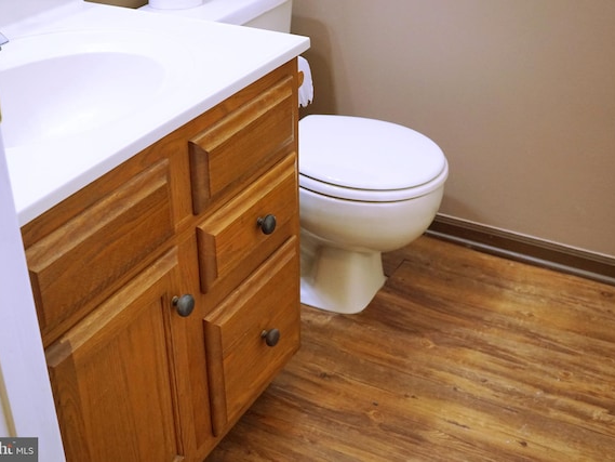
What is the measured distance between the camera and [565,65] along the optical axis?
2.10 meters

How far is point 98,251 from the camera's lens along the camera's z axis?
3.68 ft

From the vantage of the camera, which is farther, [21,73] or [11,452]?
[21,73]

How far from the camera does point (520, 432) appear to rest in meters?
1.80

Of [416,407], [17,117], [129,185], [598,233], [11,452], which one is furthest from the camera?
[598,233]

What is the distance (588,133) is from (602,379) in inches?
25.2

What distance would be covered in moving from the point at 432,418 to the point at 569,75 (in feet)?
3.11

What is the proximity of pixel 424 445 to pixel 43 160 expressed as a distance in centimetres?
106

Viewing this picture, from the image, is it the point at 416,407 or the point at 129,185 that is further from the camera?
the point at 416,407

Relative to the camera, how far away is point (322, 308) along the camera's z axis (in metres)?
2.18

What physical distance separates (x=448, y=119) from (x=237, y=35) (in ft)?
3.13

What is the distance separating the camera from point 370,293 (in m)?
2.21

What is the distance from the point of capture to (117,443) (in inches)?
49.9

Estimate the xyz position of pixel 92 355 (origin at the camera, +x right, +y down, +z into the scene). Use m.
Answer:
(-0.30, 0.17, 1.15)

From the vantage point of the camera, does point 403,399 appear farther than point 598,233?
No

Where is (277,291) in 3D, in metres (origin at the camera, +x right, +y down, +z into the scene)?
(-0.06, 0.12, 1.64)

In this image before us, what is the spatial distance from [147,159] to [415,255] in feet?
4.47

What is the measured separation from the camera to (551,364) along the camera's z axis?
6.55ft

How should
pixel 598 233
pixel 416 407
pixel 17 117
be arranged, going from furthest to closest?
pixel 598 233, pixel 416 407, pixel 17 117

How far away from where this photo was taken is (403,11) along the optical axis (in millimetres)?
2248

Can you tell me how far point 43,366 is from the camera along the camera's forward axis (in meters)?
0.94

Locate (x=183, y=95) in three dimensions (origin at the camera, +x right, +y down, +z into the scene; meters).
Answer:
(-0.19, -0.21, 1.26)

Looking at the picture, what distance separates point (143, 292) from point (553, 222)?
1441 mm
